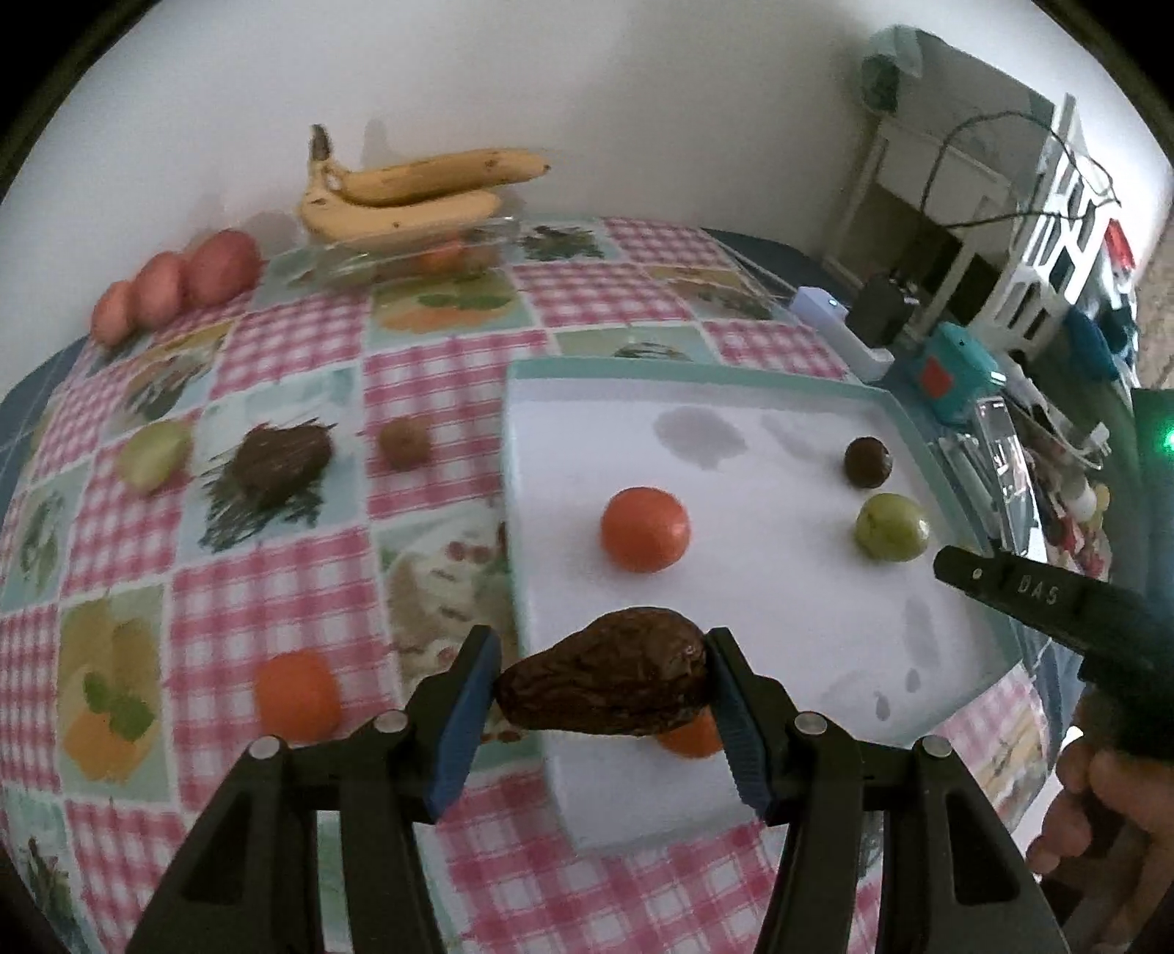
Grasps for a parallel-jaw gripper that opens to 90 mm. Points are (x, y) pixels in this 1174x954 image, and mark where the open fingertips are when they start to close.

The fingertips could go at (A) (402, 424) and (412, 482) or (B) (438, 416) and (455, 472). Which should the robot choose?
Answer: A

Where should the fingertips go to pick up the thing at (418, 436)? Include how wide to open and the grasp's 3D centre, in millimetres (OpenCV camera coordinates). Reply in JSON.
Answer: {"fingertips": [[346, 474], [467, 431]], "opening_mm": 69, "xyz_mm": [-98, -34, 219]}

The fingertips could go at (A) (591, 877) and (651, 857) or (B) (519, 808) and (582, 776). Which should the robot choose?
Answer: B

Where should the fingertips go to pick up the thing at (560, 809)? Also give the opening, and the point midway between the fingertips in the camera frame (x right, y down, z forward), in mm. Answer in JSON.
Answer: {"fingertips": [[517, 793], [585, 781]], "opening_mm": 26, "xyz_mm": [-16, 101, 146]}

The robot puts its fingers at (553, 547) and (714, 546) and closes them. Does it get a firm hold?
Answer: Yes

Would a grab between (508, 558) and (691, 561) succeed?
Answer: No

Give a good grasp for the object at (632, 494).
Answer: [[577, 517], [696, 575]]

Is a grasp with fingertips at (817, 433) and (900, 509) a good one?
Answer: Yes

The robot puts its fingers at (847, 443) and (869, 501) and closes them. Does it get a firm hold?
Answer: Yes

